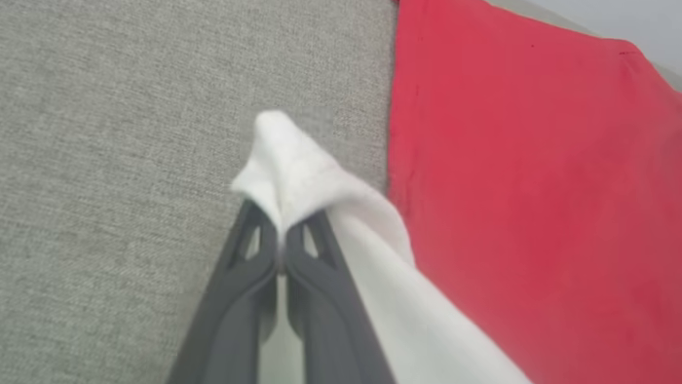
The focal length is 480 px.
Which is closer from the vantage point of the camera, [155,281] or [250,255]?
[250,255]

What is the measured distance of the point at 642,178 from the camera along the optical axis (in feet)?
0.94

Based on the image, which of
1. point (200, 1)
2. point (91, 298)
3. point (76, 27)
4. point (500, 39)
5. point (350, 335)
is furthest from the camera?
point (500, 39)

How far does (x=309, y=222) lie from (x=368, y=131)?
127 millimetres

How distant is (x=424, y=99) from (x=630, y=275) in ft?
0.42

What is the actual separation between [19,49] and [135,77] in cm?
4.1

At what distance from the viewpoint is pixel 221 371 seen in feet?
0.20

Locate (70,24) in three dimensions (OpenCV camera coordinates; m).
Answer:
(-0.106, -0.066, 0.174)

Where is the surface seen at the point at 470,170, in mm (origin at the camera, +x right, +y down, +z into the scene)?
(59, -11, 227)

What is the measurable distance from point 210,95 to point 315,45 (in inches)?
2.68

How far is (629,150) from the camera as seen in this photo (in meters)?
0.30

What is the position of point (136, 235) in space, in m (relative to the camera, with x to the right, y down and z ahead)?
(-0.064, 0.014, 0.145)

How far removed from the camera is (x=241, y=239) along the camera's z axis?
0.09 metres

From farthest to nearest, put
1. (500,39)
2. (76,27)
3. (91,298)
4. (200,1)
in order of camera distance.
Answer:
(500,39), (200,1), (76,27), (91,298)

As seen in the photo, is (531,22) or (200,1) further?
(531,22)

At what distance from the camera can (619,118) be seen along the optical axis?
316 mm

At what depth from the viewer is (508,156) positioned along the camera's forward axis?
245mm

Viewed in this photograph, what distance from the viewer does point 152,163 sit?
0.521 ft

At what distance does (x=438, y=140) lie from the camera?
9.00 inches

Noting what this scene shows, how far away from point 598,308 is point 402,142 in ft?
0.36

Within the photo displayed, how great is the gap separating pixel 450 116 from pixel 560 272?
0.09 metres

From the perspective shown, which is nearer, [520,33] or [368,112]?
[368,112]

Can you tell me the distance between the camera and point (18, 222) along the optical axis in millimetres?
132
